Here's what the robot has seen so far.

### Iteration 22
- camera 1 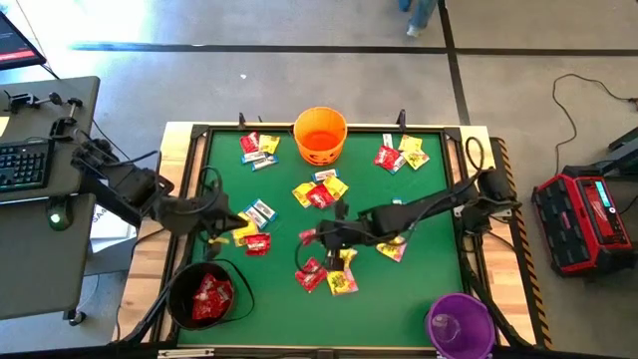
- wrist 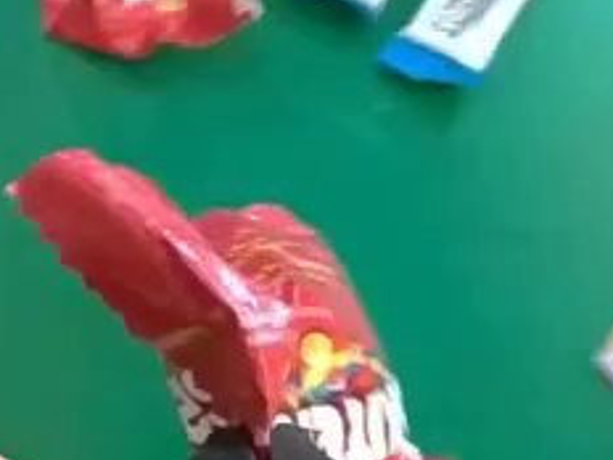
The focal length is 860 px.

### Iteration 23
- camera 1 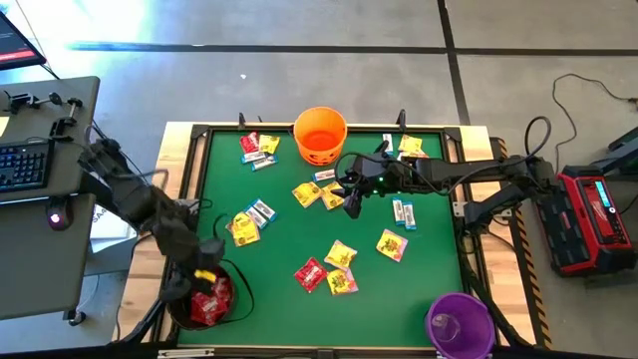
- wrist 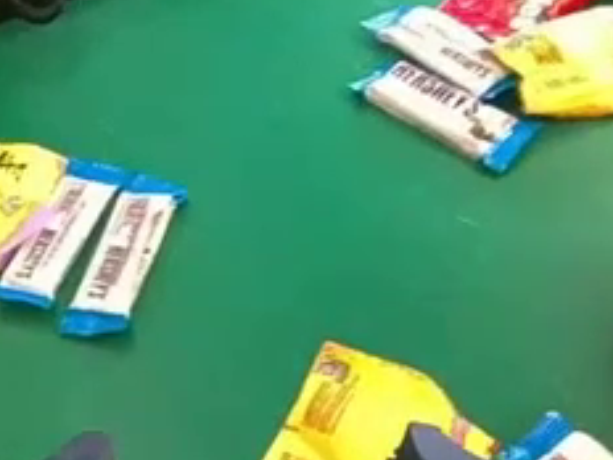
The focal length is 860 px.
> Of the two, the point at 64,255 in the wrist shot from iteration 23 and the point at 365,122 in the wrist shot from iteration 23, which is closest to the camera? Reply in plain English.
The point at 64,255 in the wrist shot from iteration 23, I think.
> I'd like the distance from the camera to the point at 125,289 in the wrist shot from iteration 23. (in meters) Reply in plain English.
0.387 m or so.
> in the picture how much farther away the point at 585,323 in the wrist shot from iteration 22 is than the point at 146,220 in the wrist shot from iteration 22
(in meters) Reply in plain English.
The gap is 0.165 m.
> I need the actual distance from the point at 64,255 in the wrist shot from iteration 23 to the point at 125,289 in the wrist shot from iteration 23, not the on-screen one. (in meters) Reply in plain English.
Around 0.039 m.
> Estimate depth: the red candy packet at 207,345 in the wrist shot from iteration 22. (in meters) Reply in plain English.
0.107 m or so.
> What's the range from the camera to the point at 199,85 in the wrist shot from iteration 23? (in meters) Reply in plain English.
Roughly 0.487 m.
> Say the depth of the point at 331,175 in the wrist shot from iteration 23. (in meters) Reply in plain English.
The point at 331,175 in the wrist shot from iteration 23 sits about 0.438 m away.
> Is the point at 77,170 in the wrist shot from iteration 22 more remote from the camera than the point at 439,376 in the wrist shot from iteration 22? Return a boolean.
false
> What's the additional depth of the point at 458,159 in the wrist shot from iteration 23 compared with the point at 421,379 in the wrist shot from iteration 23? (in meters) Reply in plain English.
Something like 0.093 m.
